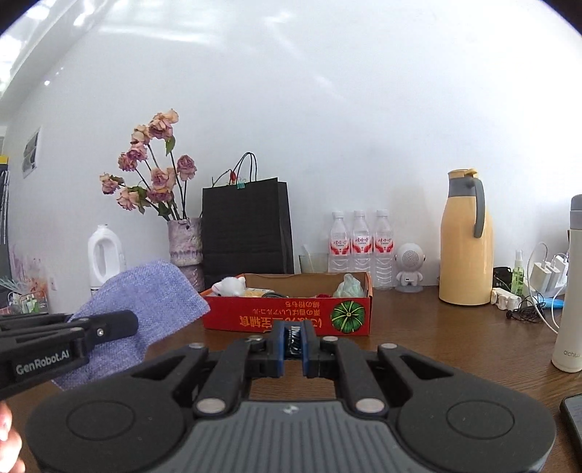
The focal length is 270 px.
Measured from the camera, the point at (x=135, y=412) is 47mm away.
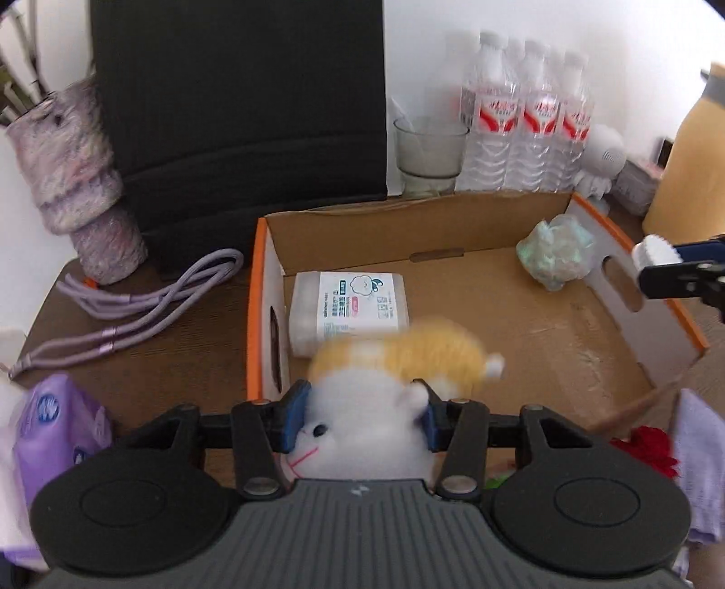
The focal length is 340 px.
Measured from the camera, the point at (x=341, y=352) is 145mm away.
